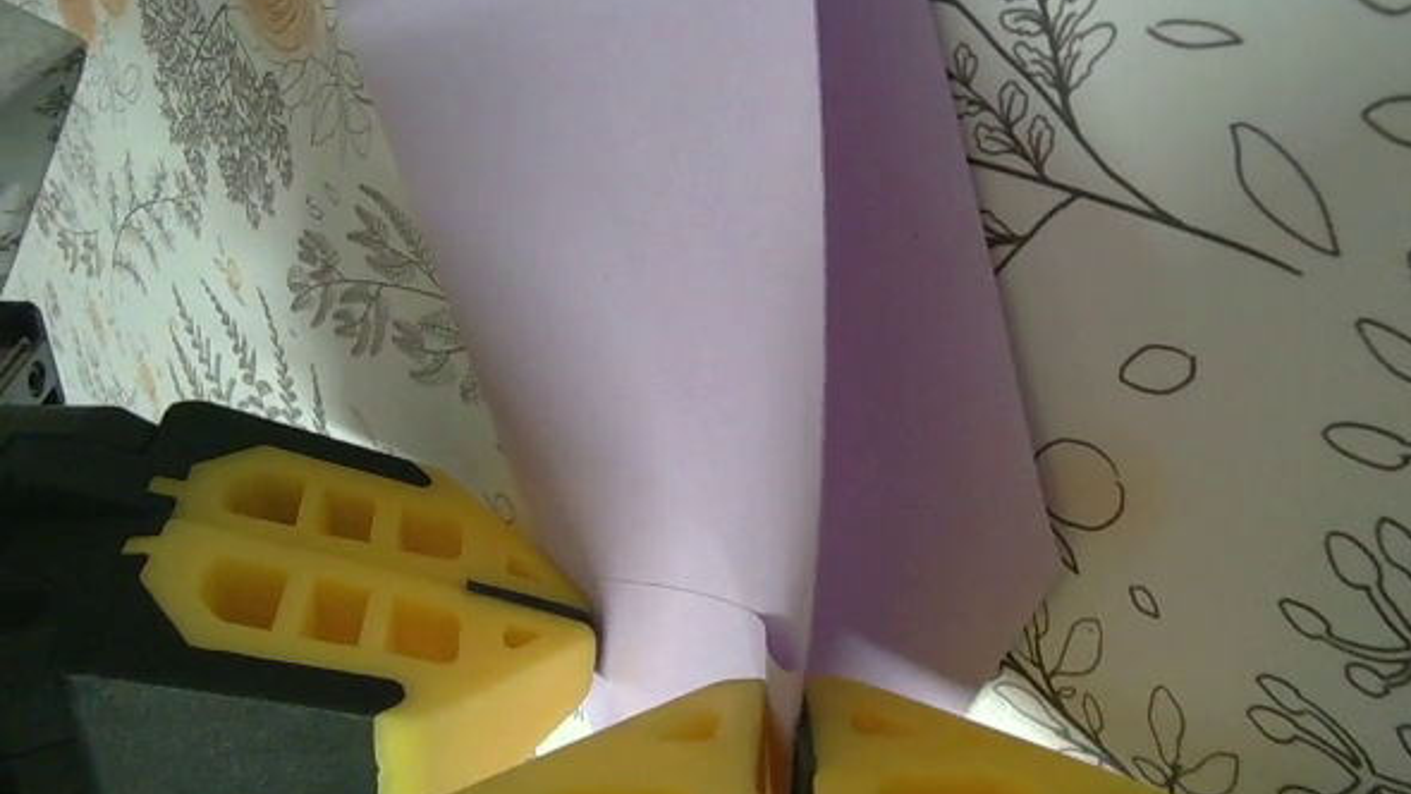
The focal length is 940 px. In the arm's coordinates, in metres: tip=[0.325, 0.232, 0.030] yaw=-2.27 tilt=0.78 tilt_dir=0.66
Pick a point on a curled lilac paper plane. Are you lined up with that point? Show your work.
Curled lilac paper plane: pixel (656, 77)
Spot straight below the gripper: (894, 641)
Gap right in the picture: about -0.032 m
Gap up in the picture: about 0.062 m
Picture right, in the arm's axes = (cos(yaw), sin(yaw)) = (cos(-2.27), sin(-2.27)) = (-0.644, -0.765)
Picture up, in the arm's axes = (-sin(yaw), cos(yaw)) = (0.765, -0.644)
Move = gap right * picture right + gap up * picture up = -0.032 * (-0.644, -0.765) + 0.062 * (0.765, -0.644) = (0.068, -0.015) m
New position = tip + move = (0.325, 0.232) + (0.068, -0.015) = (0.393, 0.217) m
Distance to move = sqrt(0.068^2 + (-0.015)^2) = 0.070 m
Lined up (within 0.02 m)? 0.070 >= 0.02, so no
